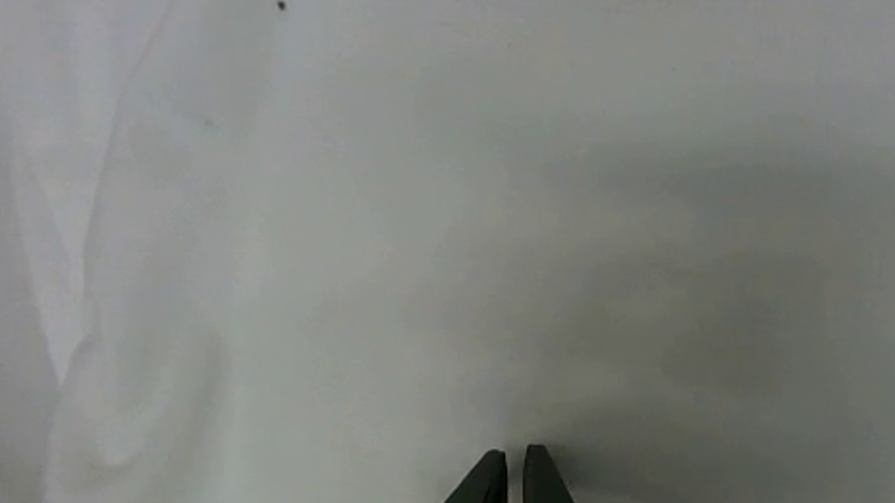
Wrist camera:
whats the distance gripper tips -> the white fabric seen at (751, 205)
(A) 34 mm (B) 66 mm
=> (B) 66 mm
